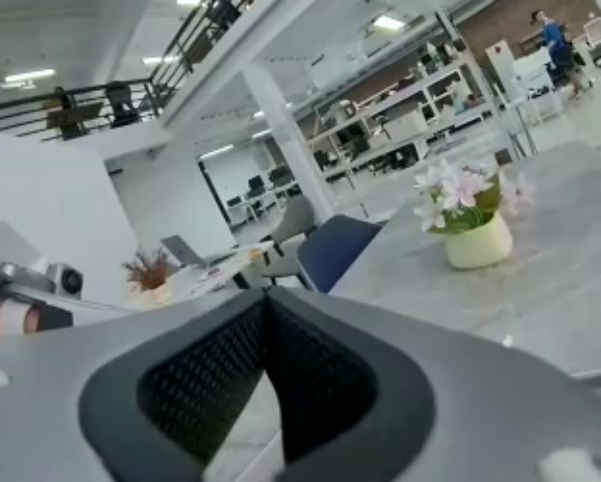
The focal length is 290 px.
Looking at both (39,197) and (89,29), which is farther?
(89,29)

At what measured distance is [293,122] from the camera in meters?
3.36

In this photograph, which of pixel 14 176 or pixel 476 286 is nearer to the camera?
pixel 476 286

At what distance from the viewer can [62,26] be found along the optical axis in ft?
12.20

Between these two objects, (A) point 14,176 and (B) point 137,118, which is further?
(B) point 137,118

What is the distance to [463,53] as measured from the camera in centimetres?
191.6

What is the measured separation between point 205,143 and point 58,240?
4.48m

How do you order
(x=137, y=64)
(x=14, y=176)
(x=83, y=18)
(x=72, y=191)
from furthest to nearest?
1. (x=137, y=64)
2. (x=83, y=18)
3. (x=72, y=191)
4. (x=14, y=176)

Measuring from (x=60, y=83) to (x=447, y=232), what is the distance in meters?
8.27

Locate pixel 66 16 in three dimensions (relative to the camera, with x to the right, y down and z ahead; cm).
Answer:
(-466.7, -408.9, 354.8)

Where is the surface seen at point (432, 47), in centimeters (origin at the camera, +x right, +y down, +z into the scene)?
(123.9, -163.2, 213.2)

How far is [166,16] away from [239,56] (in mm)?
3474

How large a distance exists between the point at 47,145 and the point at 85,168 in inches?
18.58

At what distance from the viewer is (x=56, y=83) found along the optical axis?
4911 mm

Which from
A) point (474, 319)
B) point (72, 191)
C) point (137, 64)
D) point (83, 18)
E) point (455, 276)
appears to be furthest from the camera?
point (137, 64)

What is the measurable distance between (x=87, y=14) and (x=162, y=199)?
170.24 inches

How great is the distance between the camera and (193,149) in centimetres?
607.9

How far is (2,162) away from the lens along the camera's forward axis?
1845 millimetres

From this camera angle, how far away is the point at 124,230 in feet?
9.20

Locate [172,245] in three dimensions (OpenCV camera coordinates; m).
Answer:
(-0.713, 0.052, 1.595)

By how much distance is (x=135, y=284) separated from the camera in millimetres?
1327

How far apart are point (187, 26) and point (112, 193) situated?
117.10 inches

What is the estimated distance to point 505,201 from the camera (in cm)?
49.9
